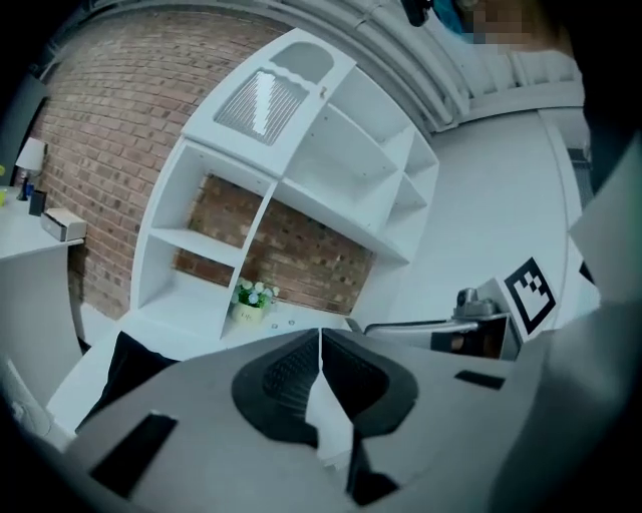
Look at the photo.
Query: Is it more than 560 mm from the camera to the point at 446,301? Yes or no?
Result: yes
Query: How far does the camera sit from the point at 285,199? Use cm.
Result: 56.0 cm
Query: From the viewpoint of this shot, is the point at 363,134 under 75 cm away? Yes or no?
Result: yes
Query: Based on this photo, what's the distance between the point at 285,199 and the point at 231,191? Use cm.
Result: 26.1 cm
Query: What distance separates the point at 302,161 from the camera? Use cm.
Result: 60.9 cm
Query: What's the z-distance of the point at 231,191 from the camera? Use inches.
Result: 22.7 in
